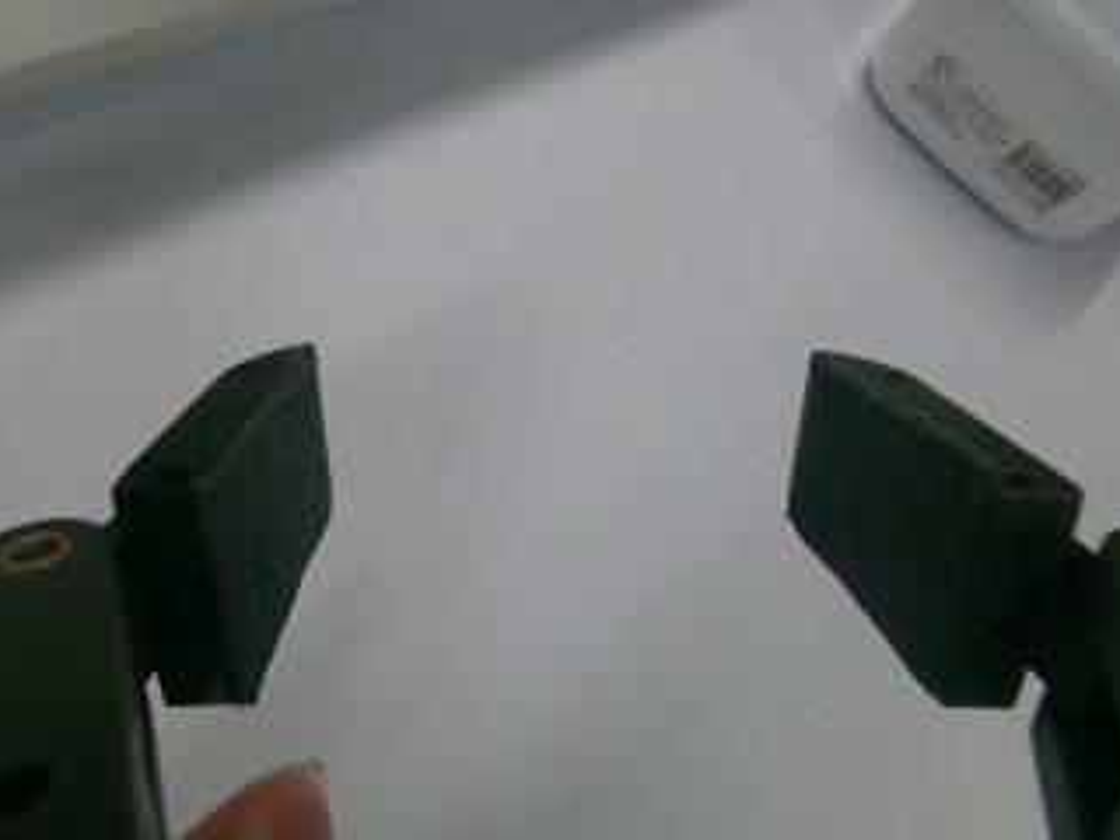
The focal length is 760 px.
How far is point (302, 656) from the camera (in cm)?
15.9
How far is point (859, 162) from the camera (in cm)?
28.2
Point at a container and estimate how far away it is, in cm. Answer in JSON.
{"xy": [1076, 99], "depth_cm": 24.6}
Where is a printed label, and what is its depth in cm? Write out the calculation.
Location: (971, 113)
Edge pixels: (921, 70), (1065, 199)
Size in the image = √((1065 - 921)² + (199 - 70)²) = 193 px
Actual size ≈ 6.9 cm
Depth = focal length × actual size / size in the image = 760 × 6.9 / 193 = 27.2 cm
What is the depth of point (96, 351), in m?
0.170
